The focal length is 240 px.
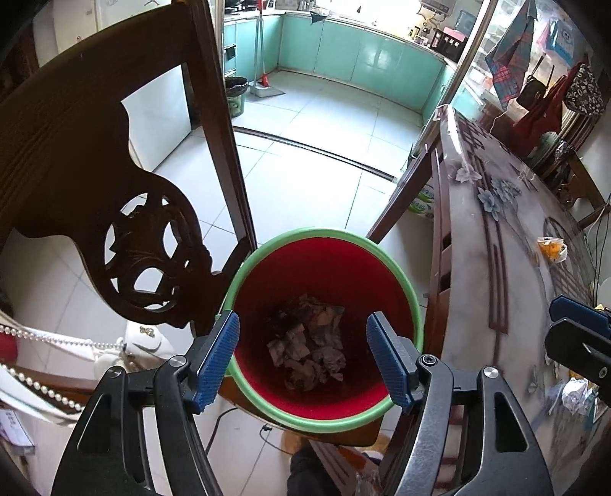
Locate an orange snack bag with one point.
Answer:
(552, 248)

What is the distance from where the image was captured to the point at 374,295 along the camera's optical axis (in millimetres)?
337

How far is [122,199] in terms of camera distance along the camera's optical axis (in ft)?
0.550

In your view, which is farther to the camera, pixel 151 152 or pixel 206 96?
pixel 151 152

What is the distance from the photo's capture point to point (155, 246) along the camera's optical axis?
224 millimetres

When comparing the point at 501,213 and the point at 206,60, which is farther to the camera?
the point at 501,213

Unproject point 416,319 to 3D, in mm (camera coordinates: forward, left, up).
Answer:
(258, -143, -85)

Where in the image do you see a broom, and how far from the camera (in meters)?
[263, 80], 1.647 meters

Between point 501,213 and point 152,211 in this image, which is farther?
point 501,213

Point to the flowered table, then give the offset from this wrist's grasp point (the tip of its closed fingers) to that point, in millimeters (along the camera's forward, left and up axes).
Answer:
(497, 243), offset (113, -273, 44)

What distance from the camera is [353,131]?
5.094 feet

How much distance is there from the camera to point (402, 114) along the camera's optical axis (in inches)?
74.19

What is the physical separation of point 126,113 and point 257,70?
2.045m

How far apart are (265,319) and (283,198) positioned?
2.763 feet

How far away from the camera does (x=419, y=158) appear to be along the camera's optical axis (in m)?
0.648

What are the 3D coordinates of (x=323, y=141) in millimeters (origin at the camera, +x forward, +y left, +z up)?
(1436, -147, 727)

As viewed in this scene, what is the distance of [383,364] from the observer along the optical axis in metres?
0.089

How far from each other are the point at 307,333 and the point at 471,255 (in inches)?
12.66

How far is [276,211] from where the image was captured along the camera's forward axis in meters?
1.123

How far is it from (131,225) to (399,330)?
342 millimetres
